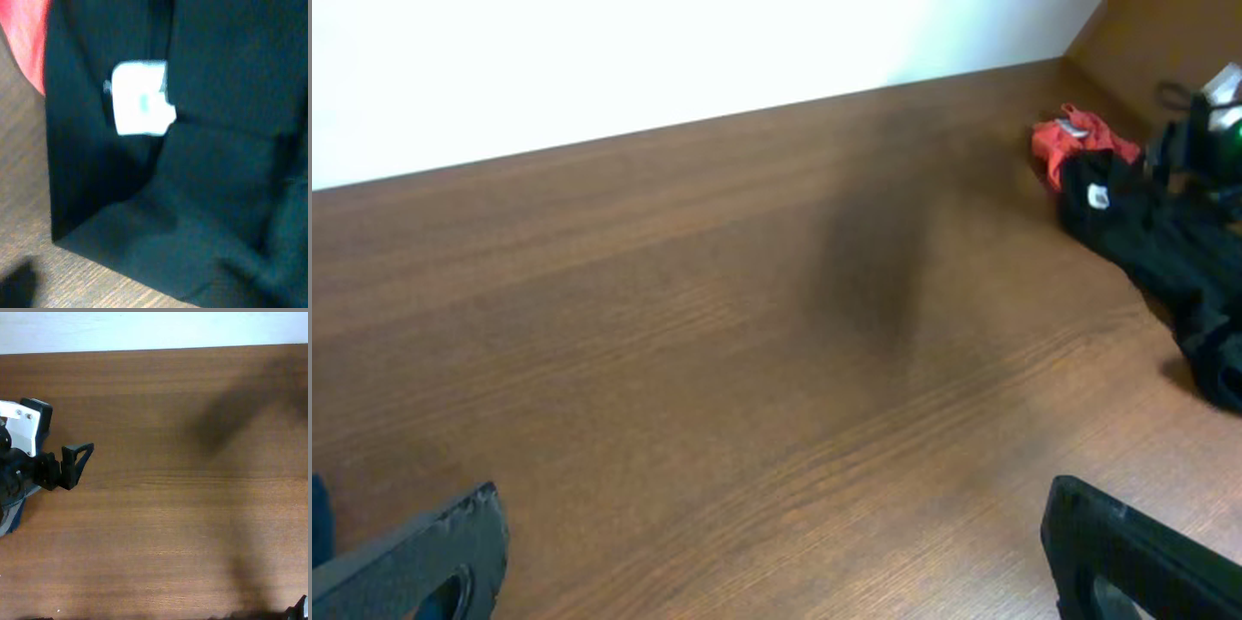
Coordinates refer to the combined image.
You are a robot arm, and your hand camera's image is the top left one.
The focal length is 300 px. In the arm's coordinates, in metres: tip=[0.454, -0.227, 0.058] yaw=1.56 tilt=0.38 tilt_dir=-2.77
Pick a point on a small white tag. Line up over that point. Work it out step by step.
Small white tag: at (141, 109)
Going straight down, the gripper lands at: (139, 230)
Offset right in the image ~ 0.001 m
Offset up in the image ~ 0.057 m
Image right, in the arm's axes = (cos(yaw), sin(yaw)) = (cos(1.56), sin(1.56)) = (0.011, 1.000)
Image up, in the arm's axes = (-sin(yaw), cos(yaw)) = (-1.000, 0.011)
Move = offset right * image right + offset up * image up = 0.001 * (0.011, 1.000) + 0.057 * (-1.000, 0.011) = (-0.057, 0.002) m
New position = tip + move = (0.454, -0.227) + (-0.057, 0.002) = (0.397, -0.225) m
Length of the move = sqrt((-0.057)**2 + 0.002**2) = 0.057 m
Lined up already (within 0.02 m)? 0.057 >= 0.02, so no
